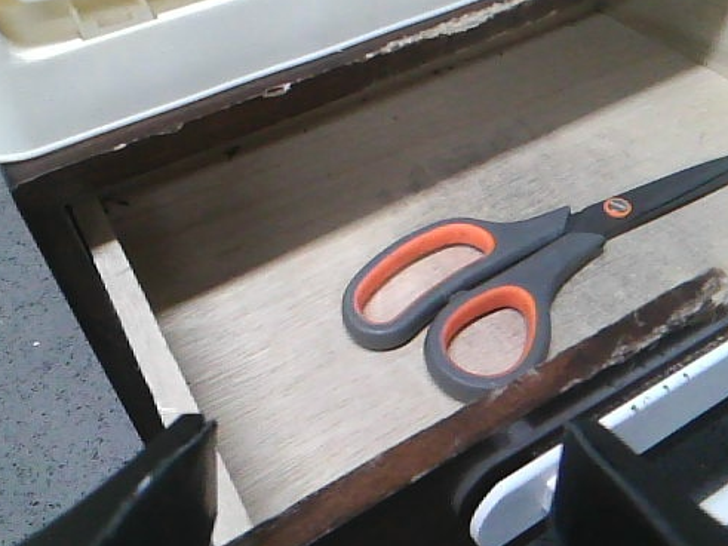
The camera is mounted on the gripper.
Which side edge of the image, right or left, would the scissors reach if pushed sideways along the longest route out? left
If the gripper moved right, as seen from its wrist camera, would that carry it toward the scissors? yes
